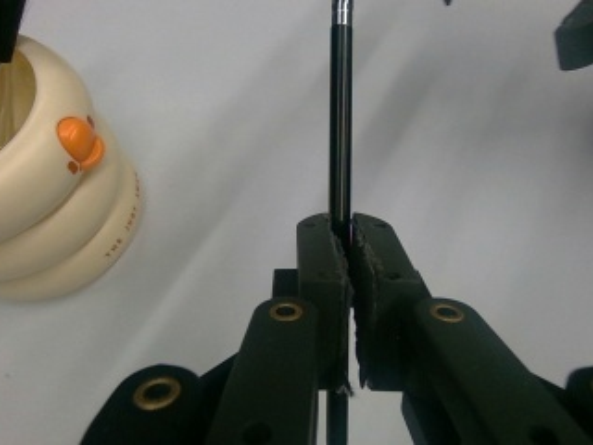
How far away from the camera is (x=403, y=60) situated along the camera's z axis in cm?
31.1

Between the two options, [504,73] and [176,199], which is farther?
[504,73]

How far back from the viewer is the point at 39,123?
155 millimetres

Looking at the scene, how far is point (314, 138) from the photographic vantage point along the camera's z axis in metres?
0.28

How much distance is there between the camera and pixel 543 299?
235 millimetres

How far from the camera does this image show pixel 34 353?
0.21 meters

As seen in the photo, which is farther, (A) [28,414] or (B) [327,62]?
(B) [327,62]

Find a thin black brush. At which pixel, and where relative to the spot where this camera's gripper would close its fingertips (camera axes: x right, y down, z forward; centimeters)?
(340,119), offset (-0.2, -3.1, -2.2)

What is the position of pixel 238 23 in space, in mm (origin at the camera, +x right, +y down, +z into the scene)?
(-47, -159, 322)

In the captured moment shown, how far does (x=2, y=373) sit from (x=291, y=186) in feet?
0.61

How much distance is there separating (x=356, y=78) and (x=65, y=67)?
19.7 centimetres

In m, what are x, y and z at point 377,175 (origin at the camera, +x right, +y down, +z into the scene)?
(0.054, -0.031, 0.266)

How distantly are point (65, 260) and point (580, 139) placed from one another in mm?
341

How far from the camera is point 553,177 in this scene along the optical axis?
0.27 m

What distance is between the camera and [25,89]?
17.6 centimetres

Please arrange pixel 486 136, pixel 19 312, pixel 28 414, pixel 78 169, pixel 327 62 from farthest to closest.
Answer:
pixel 327 62 > pixel 486 136 > pixel 19 312 > pixel 28 414 > pixel 78 169

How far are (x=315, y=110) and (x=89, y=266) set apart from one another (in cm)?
17.6

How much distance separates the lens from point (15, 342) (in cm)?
21.6
